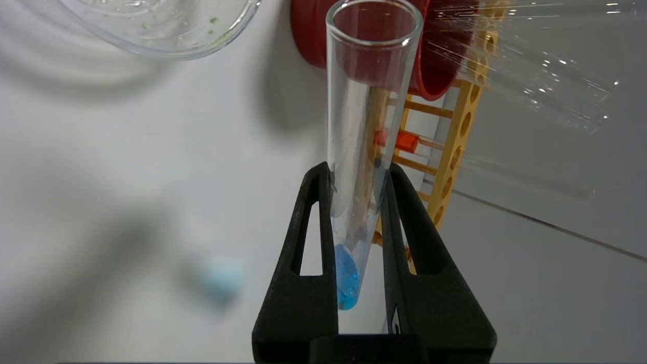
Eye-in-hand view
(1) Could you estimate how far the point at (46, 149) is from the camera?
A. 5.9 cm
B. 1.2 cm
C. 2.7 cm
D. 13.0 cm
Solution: D
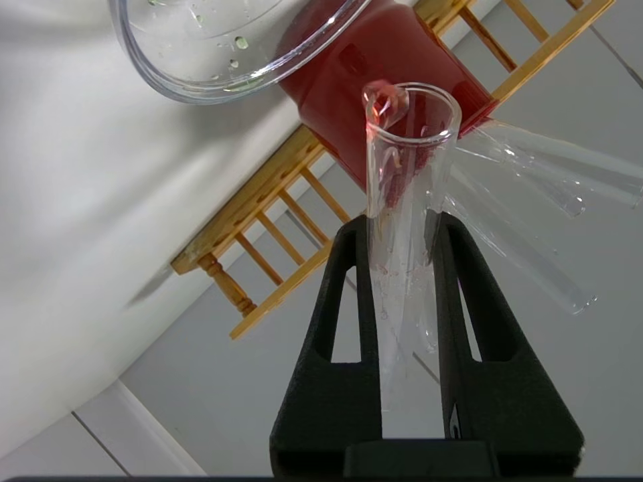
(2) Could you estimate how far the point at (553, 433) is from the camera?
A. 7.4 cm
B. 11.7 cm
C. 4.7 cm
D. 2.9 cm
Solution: A
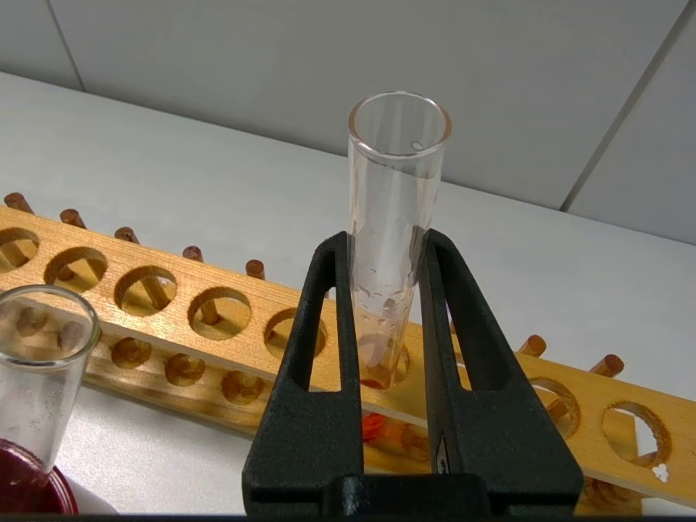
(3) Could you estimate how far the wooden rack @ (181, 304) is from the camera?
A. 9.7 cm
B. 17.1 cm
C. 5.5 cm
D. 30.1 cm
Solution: B
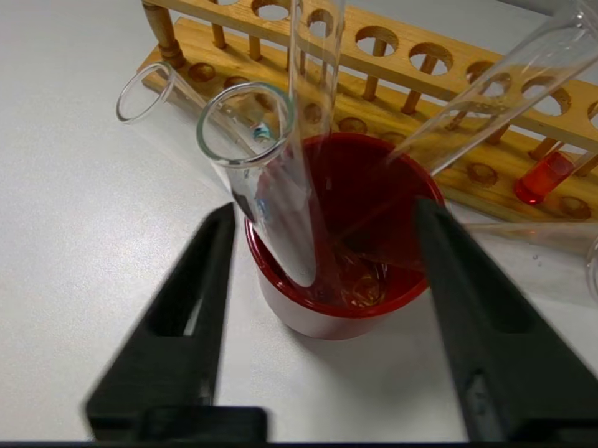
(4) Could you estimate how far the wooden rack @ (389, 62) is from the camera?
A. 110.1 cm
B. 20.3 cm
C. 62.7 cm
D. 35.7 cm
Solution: B
